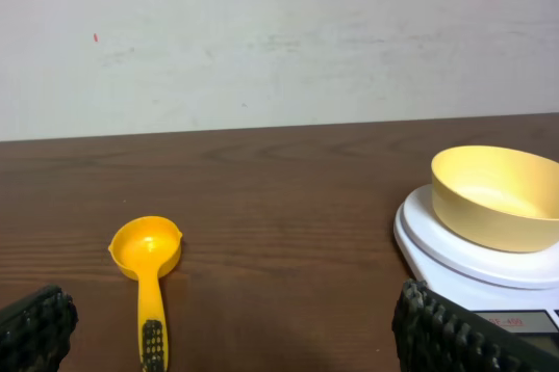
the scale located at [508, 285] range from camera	258 mm.
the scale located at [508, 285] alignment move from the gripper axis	210 mm to the right and 109 mm down.
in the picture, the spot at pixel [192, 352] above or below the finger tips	Below.
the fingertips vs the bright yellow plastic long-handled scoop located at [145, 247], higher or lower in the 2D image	Lower.
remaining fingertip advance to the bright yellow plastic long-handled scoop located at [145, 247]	203 mm.
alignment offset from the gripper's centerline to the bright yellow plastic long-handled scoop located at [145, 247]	90 mm to the left and 128 mm down.
